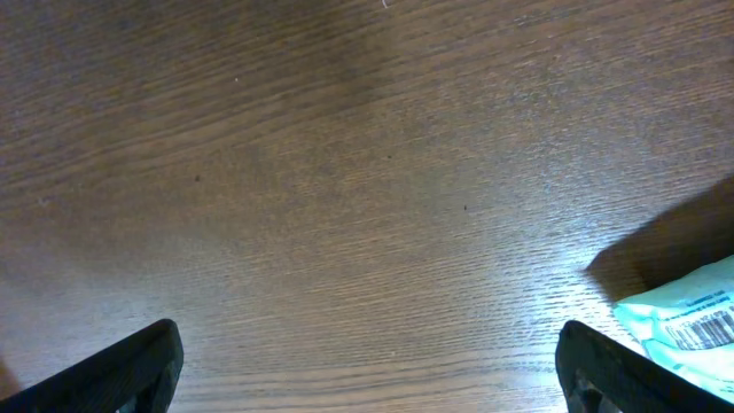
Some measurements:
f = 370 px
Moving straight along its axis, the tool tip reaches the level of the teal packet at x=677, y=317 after 5.3 cm.
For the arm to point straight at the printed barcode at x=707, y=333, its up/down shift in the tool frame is 4.0 cm down.
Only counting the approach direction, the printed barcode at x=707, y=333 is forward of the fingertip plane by 4.6 cm.
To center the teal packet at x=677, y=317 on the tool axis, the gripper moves 13.4 cm right and 3.8 cm down.
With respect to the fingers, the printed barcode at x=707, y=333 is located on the right.
